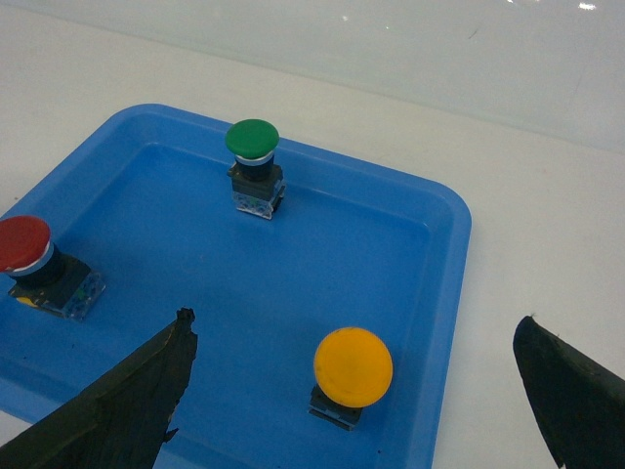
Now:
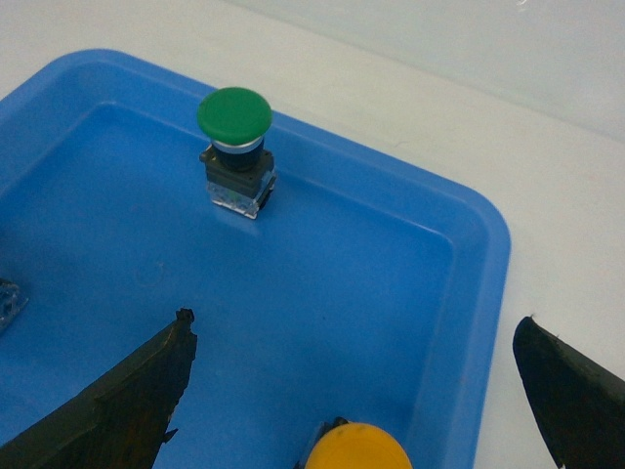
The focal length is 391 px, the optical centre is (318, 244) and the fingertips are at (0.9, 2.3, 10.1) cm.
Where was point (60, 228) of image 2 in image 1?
[124, 234]
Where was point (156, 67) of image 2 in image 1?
[189, 113]
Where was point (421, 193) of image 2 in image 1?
[399, 190]
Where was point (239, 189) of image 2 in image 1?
[258, 194]
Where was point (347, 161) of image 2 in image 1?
[340, 171]
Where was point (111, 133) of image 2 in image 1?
[155, 165]
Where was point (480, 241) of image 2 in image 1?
[448, 223]
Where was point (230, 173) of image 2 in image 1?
[250, 182]
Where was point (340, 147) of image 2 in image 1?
[334, 160]
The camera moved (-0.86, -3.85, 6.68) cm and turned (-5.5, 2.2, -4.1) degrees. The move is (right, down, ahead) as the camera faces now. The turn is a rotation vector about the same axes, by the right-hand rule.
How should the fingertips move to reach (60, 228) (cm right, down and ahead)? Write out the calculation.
Match in image 1: (124, 234)
Lens distortion: small
Corrected for the turn = (124, 234) rotated by (5.5, -2.2, 4.1) degrees = (106, 181)
Shift in y = 181 − 228 = -47 px
Pixels from centre = 181 − 244 = -63 px
Depth = (focal length × move down − pixels from centre × move ahead) ÷ shift = (391 × (-3.85) − (-63) × 6.68) ÷ (-47) = (-1505.35 − (-420.84)) ÷ (-47) = -1084.51 ÷ (-47) = 23.1 cm
Right of the camera = (x − centre x) × depth ÷ focal length = (60 − 318) × 23.1 ÷ 391 = -15.2 cm
Down from the camera = (y − centre y) × depth ÷ focal length = (228 − 244) × 23.1 ÷ 391 = -0.9 cm
Offset = (right, down, depth) − fingertips = (-15.2, -0.9, 23.1) − (0.9, 2.3, 10.1) = (-16.1, -3.2, 13.0) cm
Would closing now pinch that exact spot? no
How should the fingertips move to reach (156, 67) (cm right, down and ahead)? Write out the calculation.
Match in image 1: (189, 113)
Lens distortion: small
Corrected for the turn = (189, 113) rotated by (5.5, -2.2, 4.1) degrees = (178, 58)
Shift in x = 178 − 156 = 22 px
Pixels from centre = 178 − 318 = -140 px
Depth = (focal length × move right − pixels from centre × move ahead) ÷ shift = (391 × (-0.86) − (-140) × 6.68) ÷ 22 = (-336.26 − (-935.2)) ÷ 22 = 598.94 ÷ 22 = 27.2 cm
Right of the camera = (x − centre x) × depth ÷ focal length = (156 − 318) × 27.2 ÷ 391 = -11.3 cm
Down from the camera = (y − centre y) × depth ÷ focal length = (67 − 244) × 27.2 ÷ 391 = -12.3 cm
Offset = (right, down, depth) − fingertips = (-11.3, -12.3, 27.2) − (0.9, 2.3, 10.1) = (-12.2, -14.6, 17.1) cm
Would closing now pinch that exact spot? no
